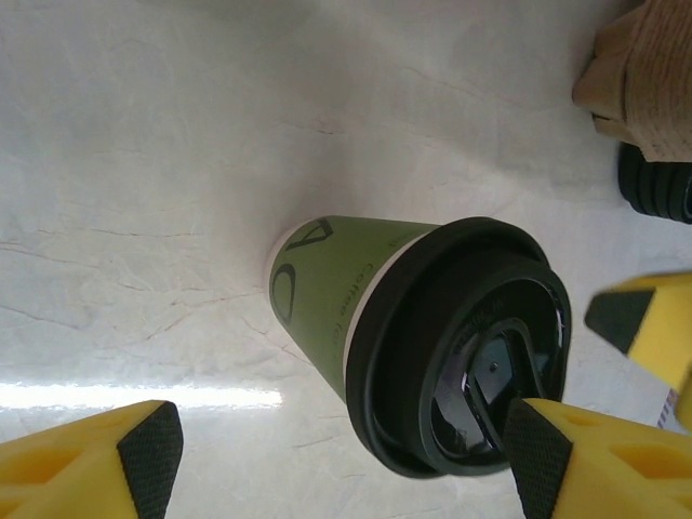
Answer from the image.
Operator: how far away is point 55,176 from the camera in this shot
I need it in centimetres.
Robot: 16.0
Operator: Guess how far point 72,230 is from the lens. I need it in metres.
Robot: 0.167
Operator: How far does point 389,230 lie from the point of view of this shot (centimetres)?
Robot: 15.2
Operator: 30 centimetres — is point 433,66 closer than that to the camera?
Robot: Yes.
